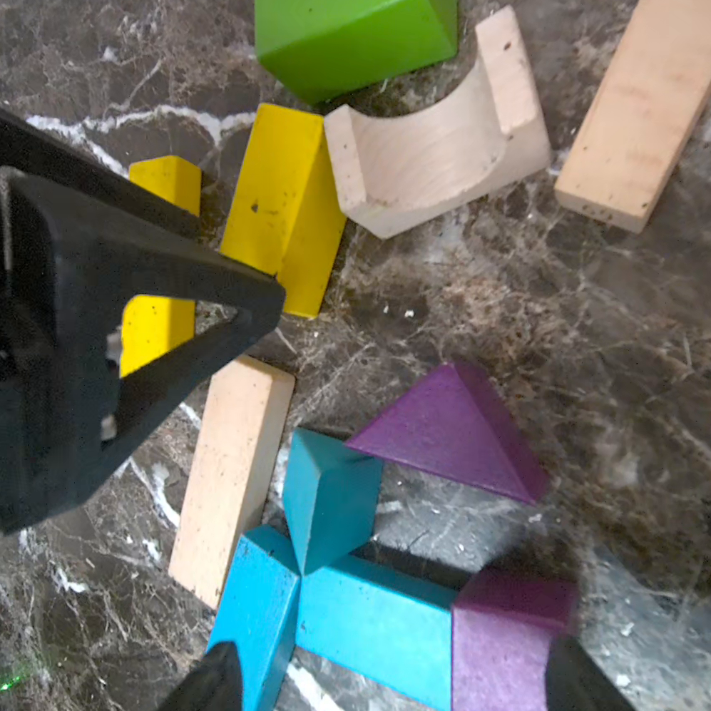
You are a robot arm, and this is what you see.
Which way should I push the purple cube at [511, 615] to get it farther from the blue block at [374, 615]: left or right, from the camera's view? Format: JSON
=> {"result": "right"}
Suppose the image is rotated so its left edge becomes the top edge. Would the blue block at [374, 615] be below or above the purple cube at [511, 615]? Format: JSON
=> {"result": "above"}
